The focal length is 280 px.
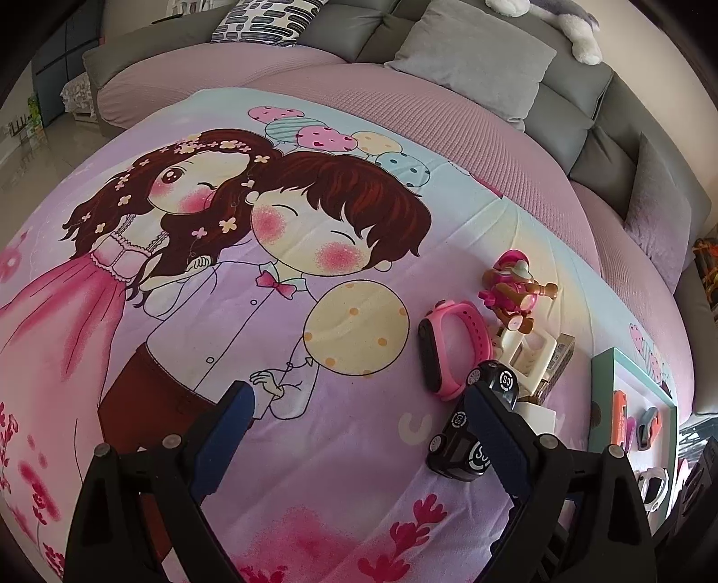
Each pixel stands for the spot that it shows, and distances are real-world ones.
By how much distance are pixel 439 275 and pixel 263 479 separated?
17.6cm

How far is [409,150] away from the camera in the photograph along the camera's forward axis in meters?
0.280

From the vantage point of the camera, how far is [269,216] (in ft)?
0.602

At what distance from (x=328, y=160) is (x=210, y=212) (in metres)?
0.118

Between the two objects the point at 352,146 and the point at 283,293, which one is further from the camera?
the point at 352,146

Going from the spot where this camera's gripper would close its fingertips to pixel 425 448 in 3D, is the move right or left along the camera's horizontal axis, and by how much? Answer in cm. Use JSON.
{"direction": "right", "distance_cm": 3.9}

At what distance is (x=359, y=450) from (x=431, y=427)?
0.152 feet

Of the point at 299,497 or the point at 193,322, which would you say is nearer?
the point at 299,497

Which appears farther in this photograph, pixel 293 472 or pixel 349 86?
pixel 349 86

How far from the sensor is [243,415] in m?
0.100

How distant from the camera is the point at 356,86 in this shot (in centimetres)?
38.4

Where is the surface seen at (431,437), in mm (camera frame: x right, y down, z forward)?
(43, 75, 146)

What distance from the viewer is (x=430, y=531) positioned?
0.116 m

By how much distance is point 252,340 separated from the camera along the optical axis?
0.147 meters

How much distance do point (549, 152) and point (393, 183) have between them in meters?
0.772

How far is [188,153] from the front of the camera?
0.191m

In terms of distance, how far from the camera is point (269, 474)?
0.115m

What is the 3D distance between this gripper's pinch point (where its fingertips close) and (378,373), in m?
0.029

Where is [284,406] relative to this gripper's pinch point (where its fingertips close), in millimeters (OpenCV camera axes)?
(-38, 16, 4)

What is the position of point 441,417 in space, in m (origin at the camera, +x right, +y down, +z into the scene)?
(0.051, 0.066, 0.153)

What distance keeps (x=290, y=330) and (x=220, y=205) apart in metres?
0.112

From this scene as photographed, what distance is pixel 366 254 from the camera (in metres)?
0.190

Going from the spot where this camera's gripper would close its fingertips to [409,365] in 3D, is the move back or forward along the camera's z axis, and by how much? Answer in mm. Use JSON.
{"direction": "forward", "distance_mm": 33}

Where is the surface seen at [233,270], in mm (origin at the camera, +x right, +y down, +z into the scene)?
(-80, -25, 162)

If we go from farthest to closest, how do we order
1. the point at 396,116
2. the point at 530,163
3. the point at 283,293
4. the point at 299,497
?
the point at 530,163 > the point at 396,116 > the point at 283,293 > the point at 299,497

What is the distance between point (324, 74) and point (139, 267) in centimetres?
51.0

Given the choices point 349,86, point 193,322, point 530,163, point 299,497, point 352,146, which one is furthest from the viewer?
point 530,163
